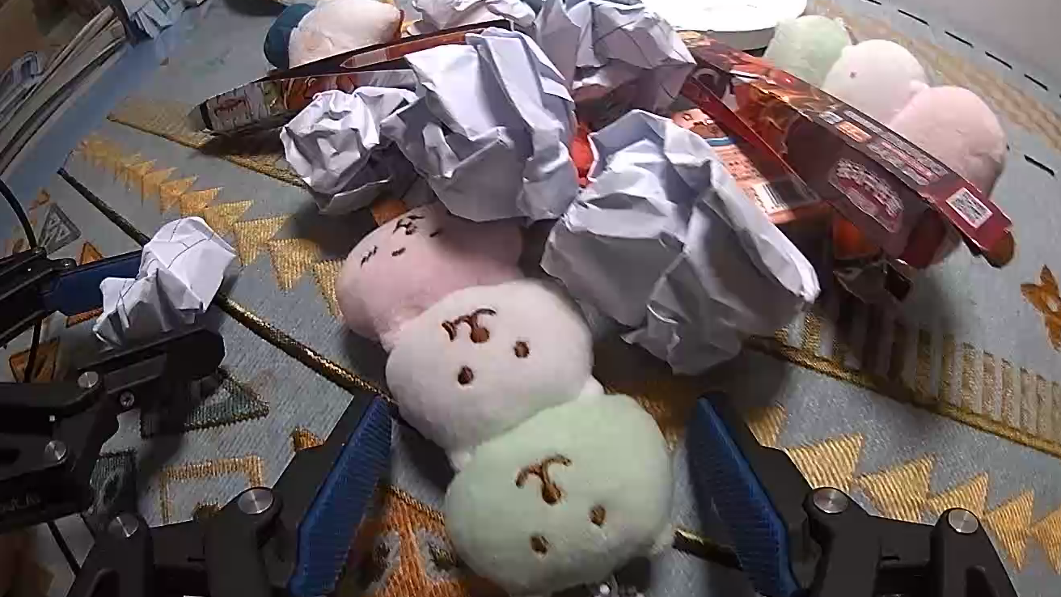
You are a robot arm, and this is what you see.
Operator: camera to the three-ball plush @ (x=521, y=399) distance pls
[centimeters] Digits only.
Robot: 10.4
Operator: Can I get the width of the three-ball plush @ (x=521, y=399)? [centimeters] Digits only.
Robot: 4.9
